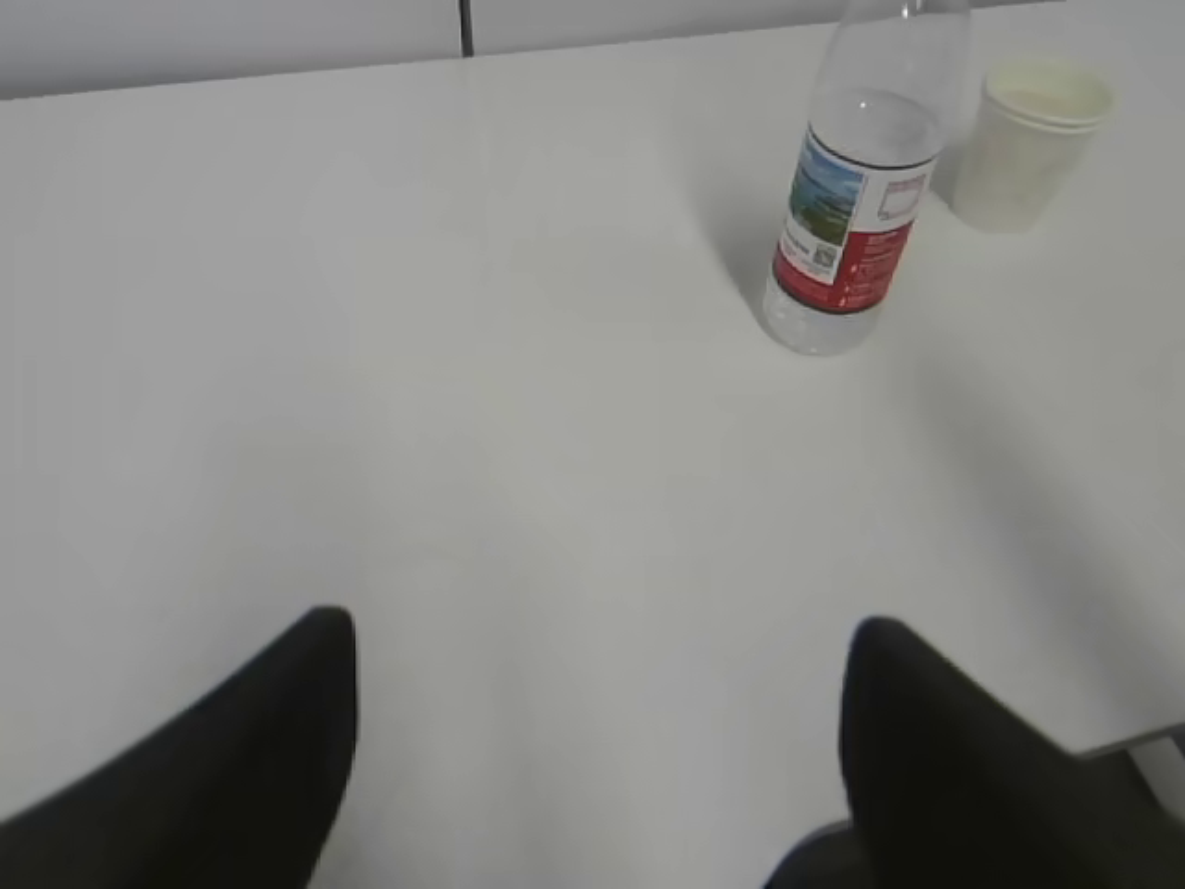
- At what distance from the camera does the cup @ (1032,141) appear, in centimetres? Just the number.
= 50.6
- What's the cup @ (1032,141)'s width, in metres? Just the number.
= 0.061
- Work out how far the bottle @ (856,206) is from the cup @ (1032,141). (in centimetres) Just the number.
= 16.9
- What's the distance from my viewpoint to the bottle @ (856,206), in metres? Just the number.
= 0.407
